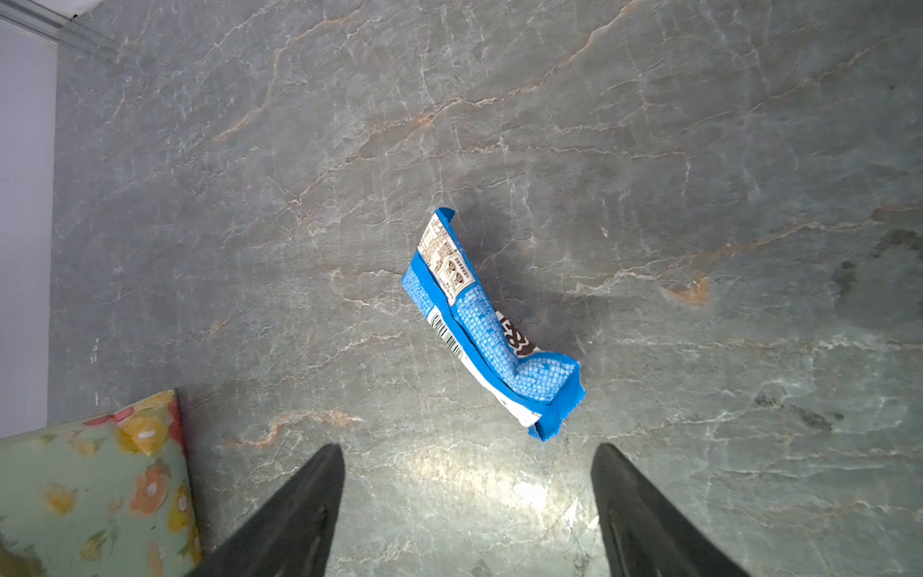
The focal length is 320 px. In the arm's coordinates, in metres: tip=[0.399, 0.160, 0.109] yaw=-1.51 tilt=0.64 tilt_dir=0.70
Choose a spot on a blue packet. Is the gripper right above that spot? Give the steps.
Blue packet: at (530, 377)
Where the gripper would land: (520, 400)
Gap right in the picture ≈ 0.006 m
Gap up in the picture ≈ 0.013 m
Picture right, in the arm's axes = (cos(yaw), sin(yaw)) = (cos(-1.51), sin(-1.51)) = (0.061, -0.998)
Picture up, in the arm's axes = (-sin(yaw), cos(yaw)) = (0.998, 0.061)
Move = gap right · picture right + gap up · picture up = 0.006 · (0.061, -0.998) + 0.013 · (0.998, 0.061) = (0.013, -0.005) m
Target = tip + move = (0.399, 0.160) + (0.013, -0.005) = (0.412, 0.155) m
Length of the move = √(0.013² + (-0.005)²) = 0.014 m
Lined up (within 0.02 m)? 0.014 < 0.02, so yes
